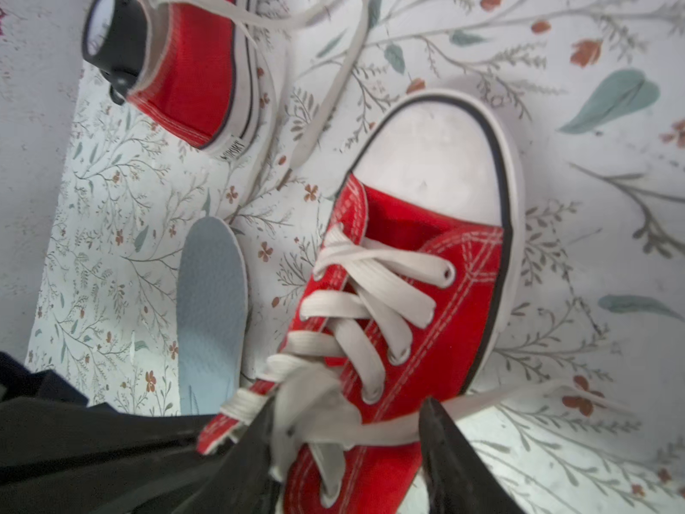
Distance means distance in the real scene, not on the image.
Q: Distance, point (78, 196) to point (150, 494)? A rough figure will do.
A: 48 cm
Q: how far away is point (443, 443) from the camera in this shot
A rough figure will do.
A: 7 cm
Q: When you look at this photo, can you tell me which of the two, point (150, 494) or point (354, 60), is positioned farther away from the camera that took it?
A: point (354, 60)
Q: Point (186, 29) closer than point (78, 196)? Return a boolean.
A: true
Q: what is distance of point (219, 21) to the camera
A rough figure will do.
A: 20 cm
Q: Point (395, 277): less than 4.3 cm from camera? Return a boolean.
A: false
